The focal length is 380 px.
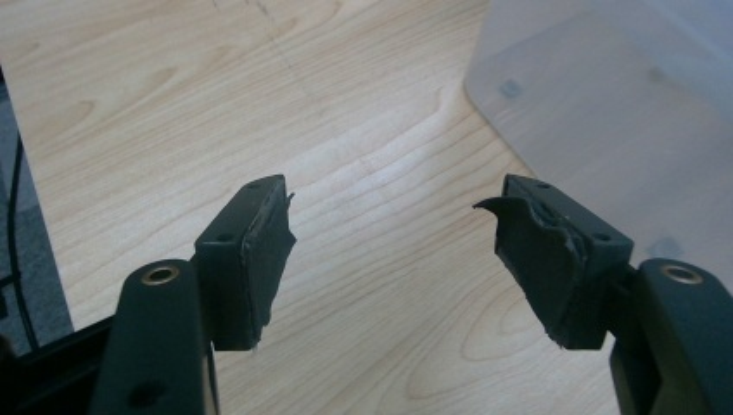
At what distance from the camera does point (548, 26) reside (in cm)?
15.4

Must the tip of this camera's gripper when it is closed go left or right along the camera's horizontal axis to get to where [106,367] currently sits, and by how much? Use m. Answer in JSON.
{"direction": "left", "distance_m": 0.046}

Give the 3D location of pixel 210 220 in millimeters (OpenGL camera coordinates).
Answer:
(-79, -6, -190)

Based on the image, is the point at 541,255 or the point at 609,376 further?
the point at 609,376

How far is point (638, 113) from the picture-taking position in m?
0.136

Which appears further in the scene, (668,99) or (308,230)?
(308,230)

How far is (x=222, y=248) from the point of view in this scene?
0.074 meters

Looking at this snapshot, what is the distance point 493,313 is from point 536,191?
0.307 feet

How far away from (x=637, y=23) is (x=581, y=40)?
26mm

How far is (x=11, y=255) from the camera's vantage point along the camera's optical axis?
866mm

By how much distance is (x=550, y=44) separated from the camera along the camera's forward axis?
157 millimetres

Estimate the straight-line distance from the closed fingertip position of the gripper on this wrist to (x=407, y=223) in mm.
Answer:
77

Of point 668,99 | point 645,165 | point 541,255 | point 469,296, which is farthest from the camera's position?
point 469,296

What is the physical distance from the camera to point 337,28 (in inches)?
9.58

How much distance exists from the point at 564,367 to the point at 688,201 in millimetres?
84

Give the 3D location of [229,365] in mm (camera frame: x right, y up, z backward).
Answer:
(-60, -69, -163)

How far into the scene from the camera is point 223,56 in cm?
23.3

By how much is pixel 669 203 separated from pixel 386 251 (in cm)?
11.7

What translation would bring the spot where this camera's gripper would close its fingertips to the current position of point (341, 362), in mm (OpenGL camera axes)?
(-21, -60, -50)

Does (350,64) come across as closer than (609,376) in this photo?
No

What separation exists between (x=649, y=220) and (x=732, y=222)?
3.0 centimetres

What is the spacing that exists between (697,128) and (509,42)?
8.7 cm

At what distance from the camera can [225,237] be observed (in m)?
0.078

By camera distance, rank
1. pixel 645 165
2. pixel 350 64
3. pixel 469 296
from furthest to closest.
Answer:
pixel 350 64, pixel 469 296, pixel 645 165

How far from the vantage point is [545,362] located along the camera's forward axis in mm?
165

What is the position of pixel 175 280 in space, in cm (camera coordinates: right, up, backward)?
(-3.6, -1.4, -7.0)

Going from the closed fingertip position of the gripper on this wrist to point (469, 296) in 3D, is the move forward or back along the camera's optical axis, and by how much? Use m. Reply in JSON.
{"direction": "forward", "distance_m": 0.062}
